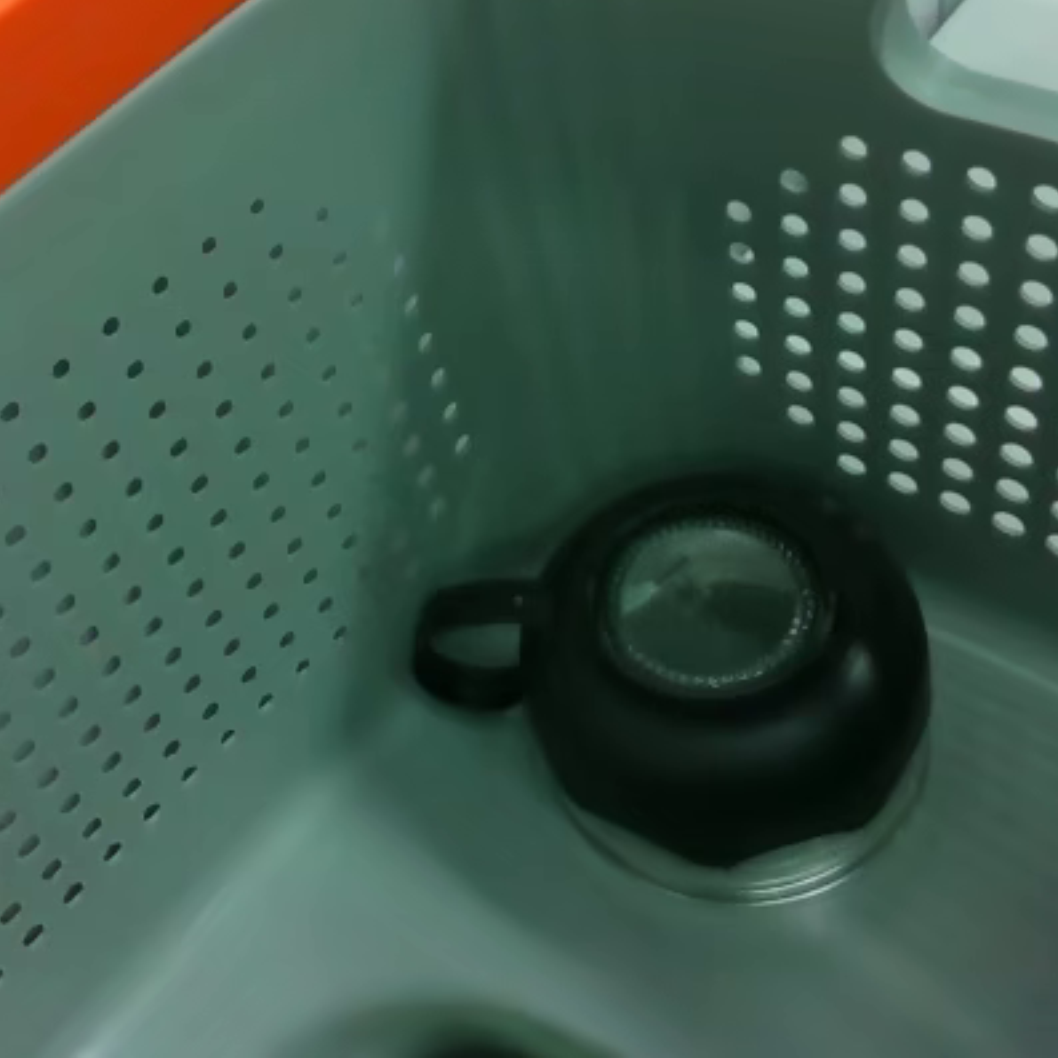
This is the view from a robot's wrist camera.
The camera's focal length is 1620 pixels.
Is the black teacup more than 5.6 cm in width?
yes

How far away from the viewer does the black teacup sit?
~28.6 cm

